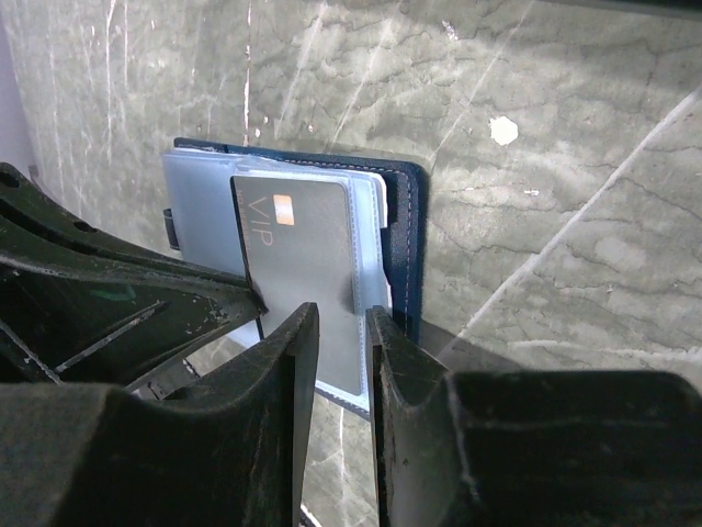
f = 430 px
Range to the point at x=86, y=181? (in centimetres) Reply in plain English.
Looking through the camera, the point at x=86, y=181 is about 40.3 centimetres away.
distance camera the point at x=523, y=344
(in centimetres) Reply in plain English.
The camera is separated from the point at x=523, y=344 by 11.9 centimetres.
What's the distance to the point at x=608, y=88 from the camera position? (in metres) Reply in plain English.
From the lens, the point at x=608, y=88 is about 0.089 metres away.
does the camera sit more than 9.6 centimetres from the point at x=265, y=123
Yes.
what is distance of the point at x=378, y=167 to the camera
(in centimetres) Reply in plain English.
The z-distance from the camera to the point at x=378, y=167 is 13.5 centimetres.
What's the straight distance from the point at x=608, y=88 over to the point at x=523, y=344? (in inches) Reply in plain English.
distance from the point at x=608, y=88 to the point at x=523, y=344 is roughly 2.6 inches
